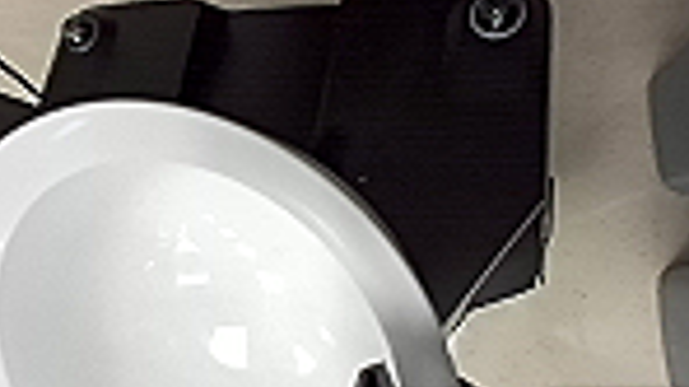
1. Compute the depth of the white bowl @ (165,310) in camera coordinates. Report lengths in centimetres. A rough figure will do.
17 cm
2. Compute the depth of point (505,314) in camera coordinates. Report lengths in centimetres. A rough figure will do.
65 cm
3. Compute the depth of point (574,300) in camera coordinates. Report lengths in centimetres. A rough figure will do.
63 cm
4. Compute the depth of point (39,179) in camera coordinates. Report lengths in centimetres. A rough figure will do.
16 cm
